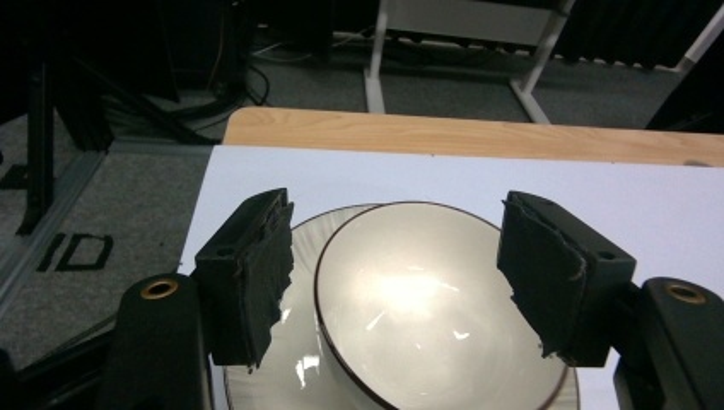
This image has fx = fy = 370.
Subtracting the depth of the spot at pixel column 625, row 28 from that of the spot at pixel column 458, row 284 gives -178 centimetres.
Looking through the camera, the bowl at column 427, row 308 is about 23 centimetres away.
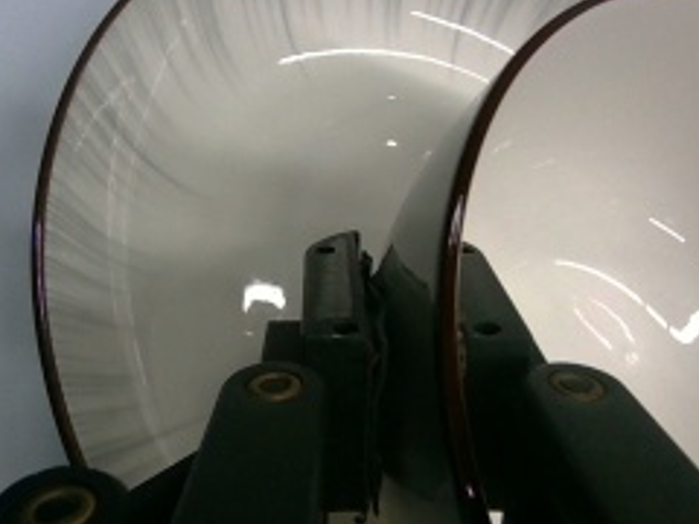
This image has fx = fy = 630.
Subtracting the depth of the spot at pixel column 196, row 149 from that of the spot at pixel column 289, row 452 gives -7 centimetres.
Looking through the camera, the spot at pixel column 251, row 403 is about 7 centimetres away.
